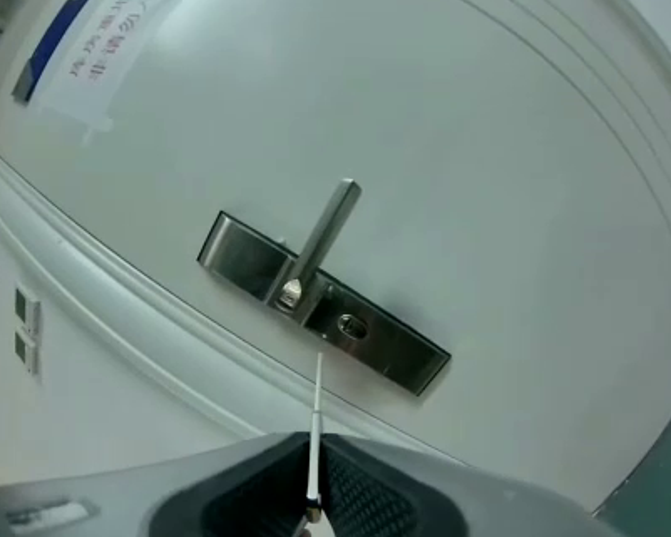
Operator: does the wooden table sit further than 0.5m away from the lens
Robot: Wooden table not visible
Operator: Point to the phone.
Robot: Not in frame
Operator: How long would a straight line from the keyhole at (353, 325) to the spot at (216, 178) be? Round it.
Robot: 0.23m
